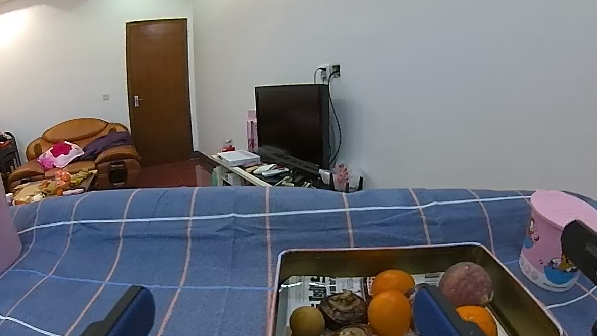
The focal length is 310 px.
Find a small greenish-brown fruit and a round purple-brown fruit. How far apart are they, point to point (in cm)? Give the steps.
Small greenish-brown fruit: pixel (307, 323), depth ~ 21.9 cm
Round purple-brown fruit: pixel (466, 284), depth ~ 21.4 cm
Difference across the image ~ 13.2 cm
Depth difference = 21.9 - 21.4 = 0.5 cm
Total distance = sqrt(difference across the image**2 + depth difference**2) = sqrt(13.2**2 + 0.5**2) = 13.2 cm
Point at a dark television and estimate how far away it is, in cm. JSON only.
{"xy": [291, 126], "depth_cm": 181.3}
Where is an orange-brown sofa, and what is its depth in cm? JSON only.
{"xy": [80, 130], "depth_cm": 316.7}
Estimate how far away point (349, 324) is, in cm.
22.3
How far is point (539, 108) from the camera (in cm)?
72.5
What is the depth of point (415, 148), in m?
1.254
